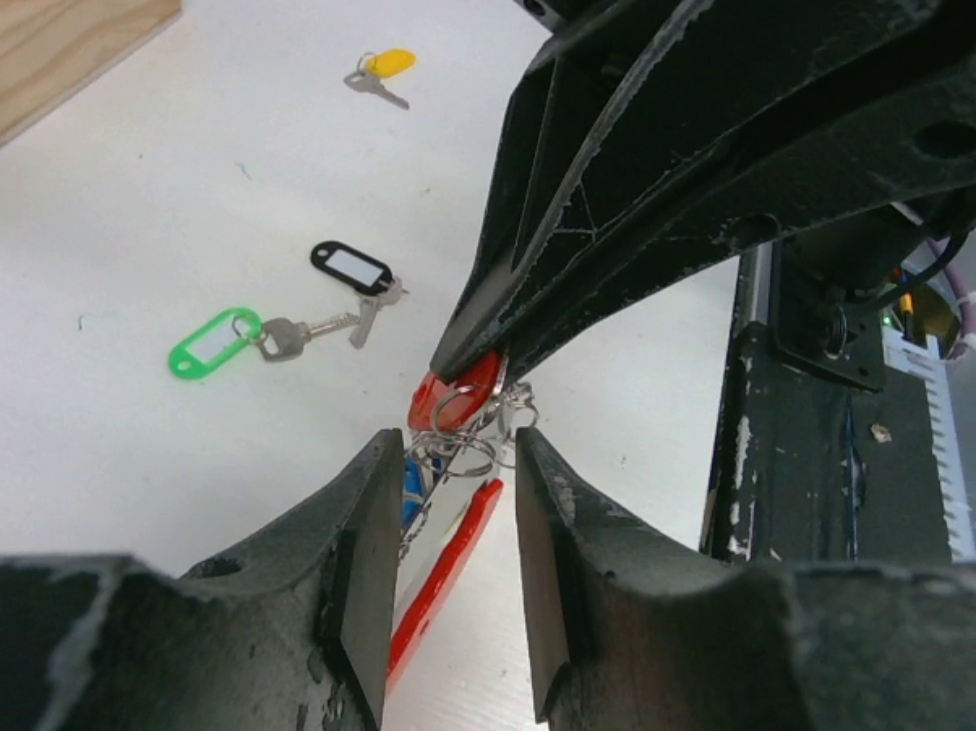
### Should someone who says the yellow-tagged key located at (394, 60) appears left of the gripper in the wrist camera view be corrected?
no

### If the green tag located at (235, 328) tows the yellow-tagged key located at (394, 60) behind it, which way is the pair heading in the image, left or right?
left

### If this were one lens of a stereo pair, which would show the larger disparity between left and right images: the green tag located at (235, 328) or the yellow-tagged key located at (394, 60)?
the green tag

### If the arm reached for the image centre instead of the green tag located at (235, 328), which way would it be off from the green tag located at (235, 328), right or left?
right

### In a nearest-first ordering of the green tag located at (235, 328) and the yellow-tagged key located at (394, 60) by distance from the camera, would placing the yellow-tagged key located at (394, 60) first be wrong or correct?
wrong

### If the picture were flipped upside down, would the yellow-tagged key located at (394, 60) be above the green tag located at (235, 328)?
no

